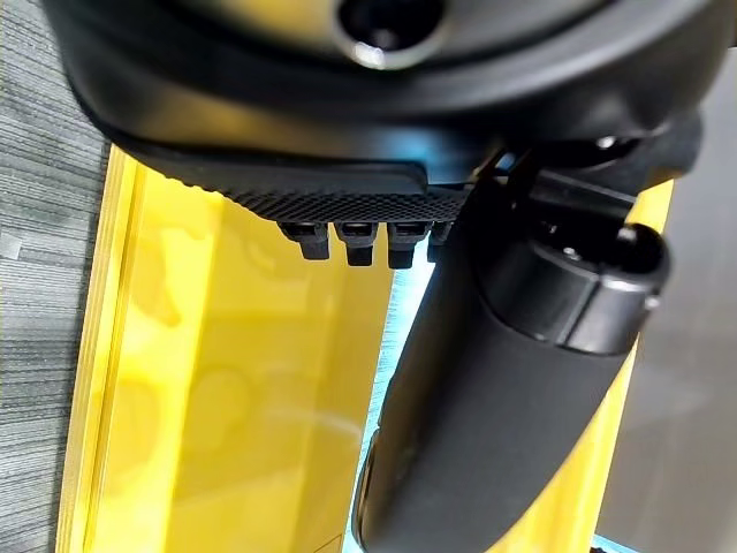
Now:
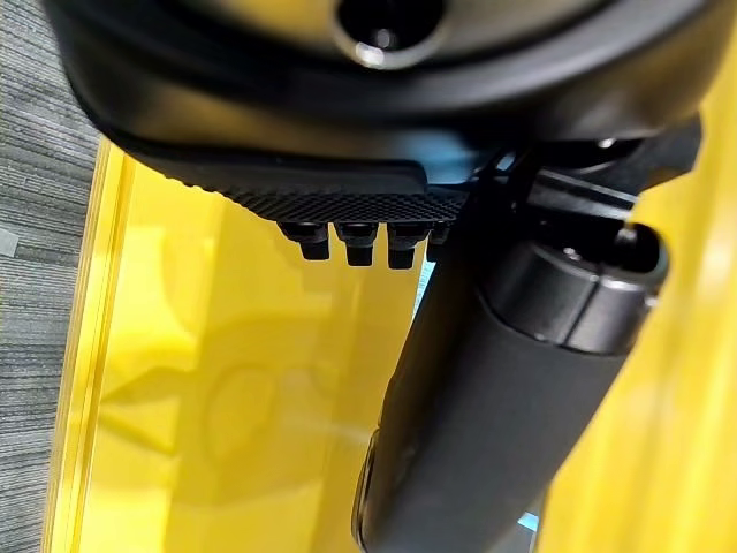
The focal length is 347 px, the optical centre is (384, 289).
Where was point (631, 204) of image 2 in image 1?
on the gripper
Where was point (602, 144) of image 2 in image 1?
on the gripper
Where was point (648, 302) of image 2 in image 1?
on the gripper
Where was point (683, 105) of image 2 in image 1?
on the gripper
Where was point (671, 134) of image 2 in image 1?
on the gripper
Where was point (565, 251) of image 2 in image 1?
on the gripper
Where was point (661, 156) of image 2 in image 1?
on the gripper
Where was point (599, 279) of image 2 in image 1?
on the gripper
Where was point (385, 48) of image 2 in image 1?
on the gripper
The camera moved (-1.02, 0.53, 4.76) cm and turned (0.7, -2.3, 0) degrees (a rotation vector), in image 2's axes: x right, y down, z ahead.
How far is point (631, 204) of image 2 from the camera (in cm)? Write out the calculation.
Same point in image 1: it moves with the camera, so can't triangulate
Estimated depth ≈ 5.8 cm
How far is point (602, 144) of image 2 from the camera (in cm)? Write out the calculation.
Same point in image 1: it moves with the camera, so can't triangulate
Estimated depth ≈ 5.3 cm
